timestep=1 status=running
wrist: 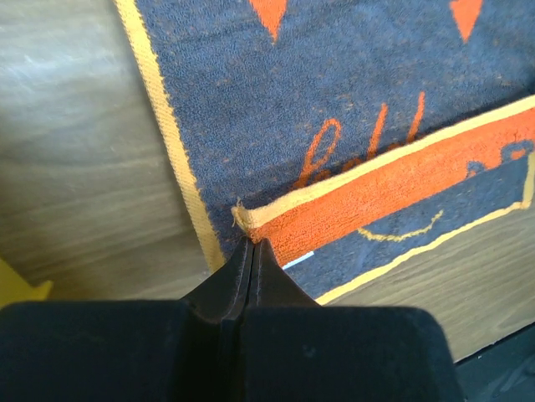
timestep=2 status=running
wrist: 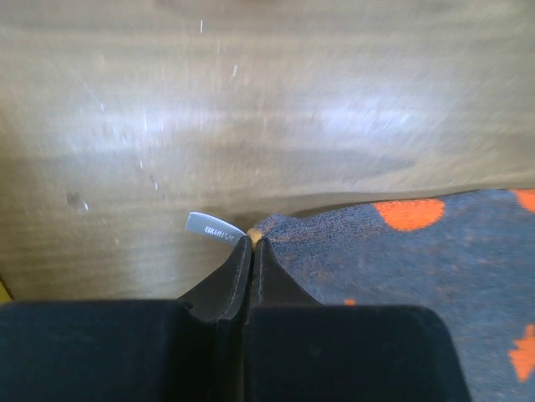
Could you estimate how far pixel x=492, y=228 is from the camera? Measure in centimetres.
18.9

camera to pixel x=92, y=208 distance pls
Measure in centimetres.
16.3

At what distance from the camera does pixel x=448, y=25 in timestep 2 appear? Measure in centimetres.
16.9

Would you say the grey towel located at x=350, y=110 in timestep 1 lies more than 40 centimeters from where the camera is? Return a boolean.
False

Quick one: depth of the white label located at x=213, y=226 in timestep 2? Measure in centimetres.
17.2

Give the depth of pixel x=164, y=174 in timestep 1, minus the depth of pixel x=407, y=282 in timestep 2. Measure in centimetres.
-3.2

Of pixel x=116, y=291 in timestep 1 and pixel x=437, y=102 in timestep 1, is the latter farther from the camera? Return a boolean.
True

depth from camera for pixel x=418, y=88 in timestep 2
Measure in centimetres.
17.3

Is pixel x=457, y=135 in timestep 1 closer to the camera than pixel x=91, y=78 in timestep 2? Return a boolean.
False

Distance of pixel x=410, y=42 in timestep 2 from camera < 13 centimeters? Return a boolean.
False

